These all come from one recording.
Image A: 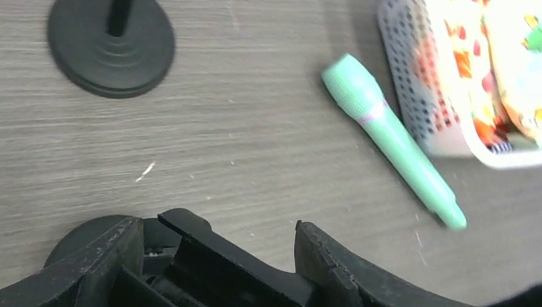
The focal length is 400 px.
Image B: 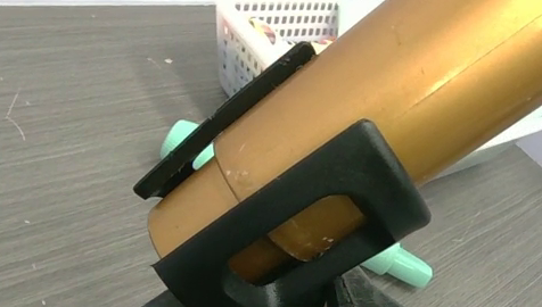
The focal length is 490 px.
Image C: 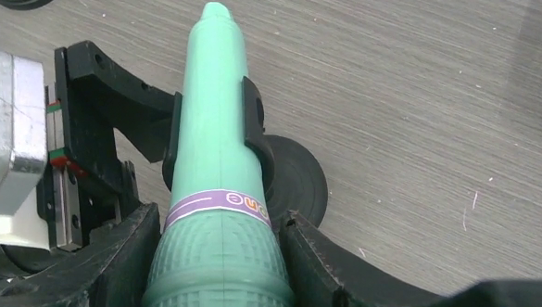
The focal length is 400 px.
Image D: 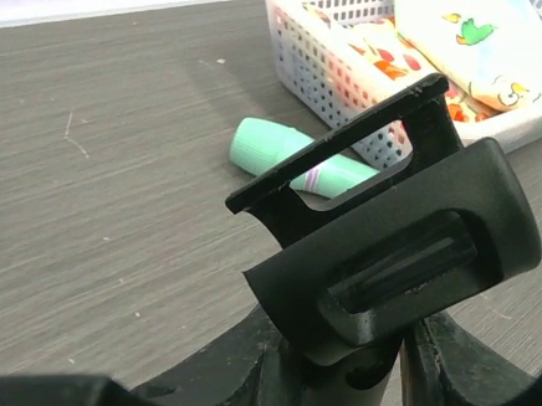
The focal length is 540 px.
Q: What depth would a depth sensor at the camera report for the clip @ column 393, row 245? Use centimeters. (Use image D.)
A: 8.3
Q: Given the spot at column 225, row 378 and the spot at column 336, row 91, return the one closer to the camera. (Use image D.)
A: spot at column 225, row 378
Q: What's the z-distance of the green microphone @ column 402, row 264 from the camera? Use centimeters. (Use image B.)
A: 37.5
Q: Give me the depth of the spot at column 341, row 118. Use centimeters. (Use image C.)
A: 40.4
